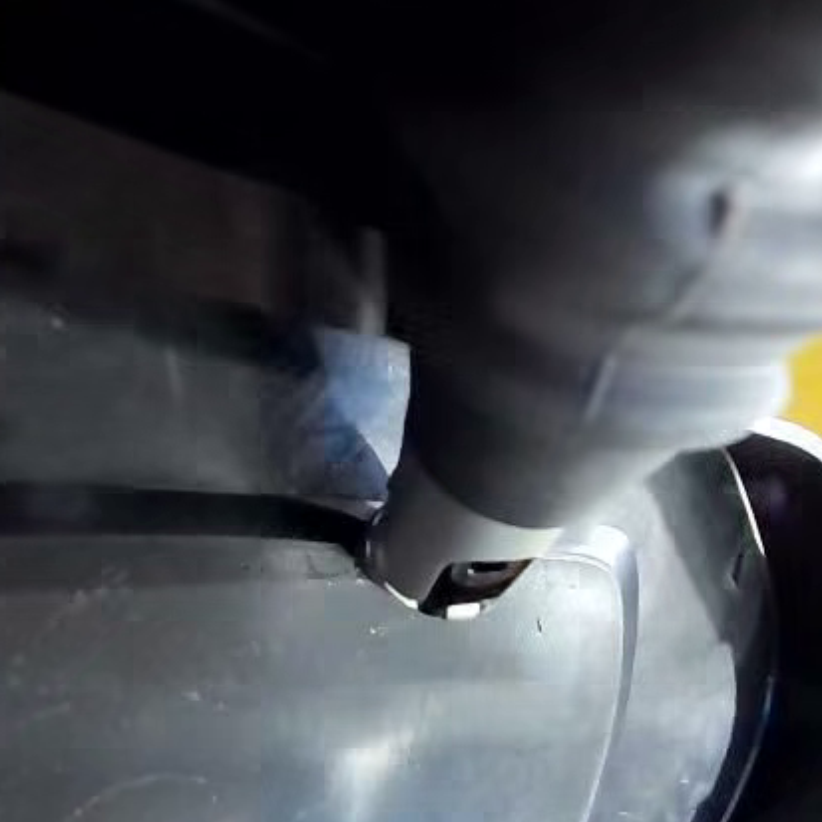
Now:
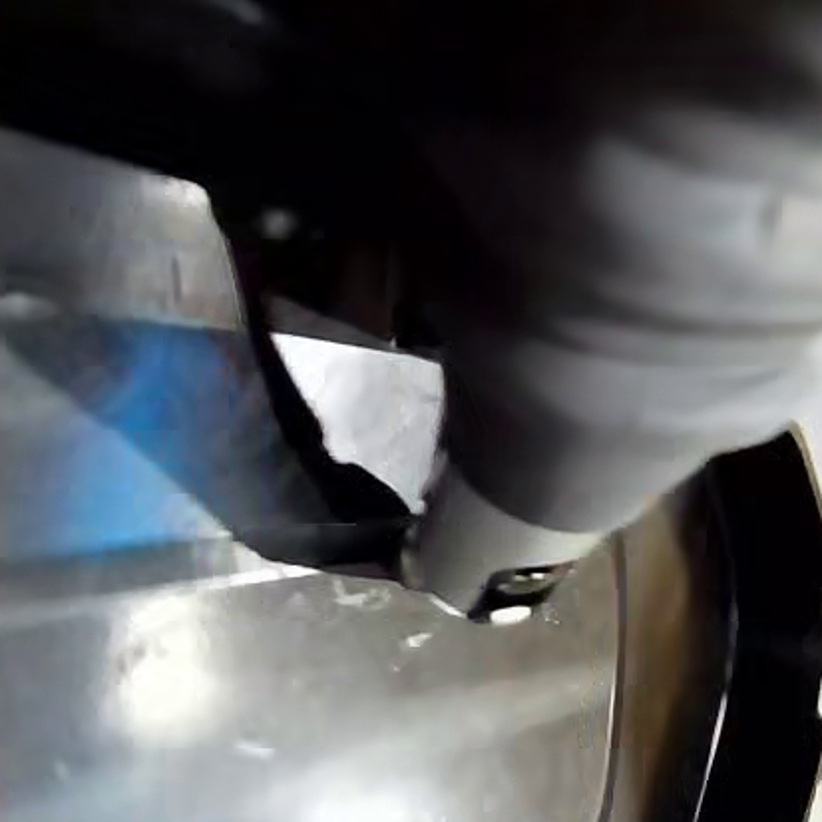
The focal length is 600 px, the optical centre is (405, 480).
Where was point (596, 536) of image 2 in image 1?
on the gripper
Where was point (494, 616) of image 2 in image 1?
on the gripper
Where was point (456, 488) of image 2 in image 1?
on the gripper
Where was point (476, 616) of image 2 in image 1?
on the gripper
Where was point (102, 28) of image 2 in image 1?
out of view
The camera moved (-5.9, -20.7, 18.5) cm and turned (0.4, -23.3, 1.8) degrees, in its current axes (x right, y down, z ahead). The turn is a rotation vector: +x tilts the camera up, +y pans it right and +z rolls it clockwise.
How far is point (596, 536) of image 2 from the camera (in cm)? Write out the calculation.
Match in image 1: it moves with the camera, so can't triangulate
Estimated depth ≈ 8.7 cm
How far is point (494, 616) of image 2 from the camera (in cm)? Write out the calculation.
Match in image 1: it moves with the camera, so can't triangulate
Estimated depth ≈ 10.7 cm
